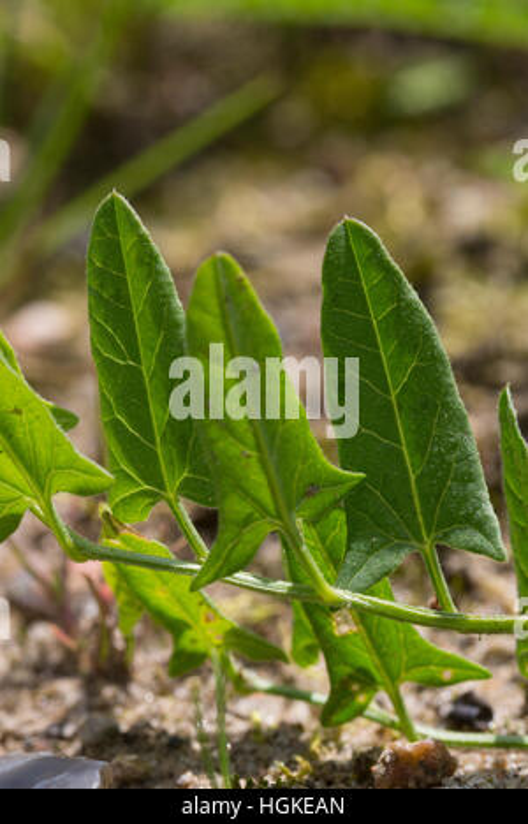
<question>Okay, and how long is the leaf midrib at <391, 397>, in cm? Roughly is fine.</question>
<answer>3 centimetres</answer>
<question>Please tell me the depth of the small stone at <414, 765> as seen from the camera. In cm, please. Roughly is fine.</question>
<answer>16 centimetres</answer>
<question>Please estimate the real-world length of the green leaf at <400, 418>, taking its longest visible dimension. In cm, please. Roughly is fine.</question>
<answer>3 centimetres</answer>
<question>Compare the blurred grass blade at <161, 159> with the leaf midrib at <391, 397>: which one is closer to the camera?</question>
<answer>the leaf midrib</answer>
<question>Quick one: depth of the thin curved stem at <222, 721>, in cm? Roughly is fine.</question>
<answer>16 centimetres</answer>
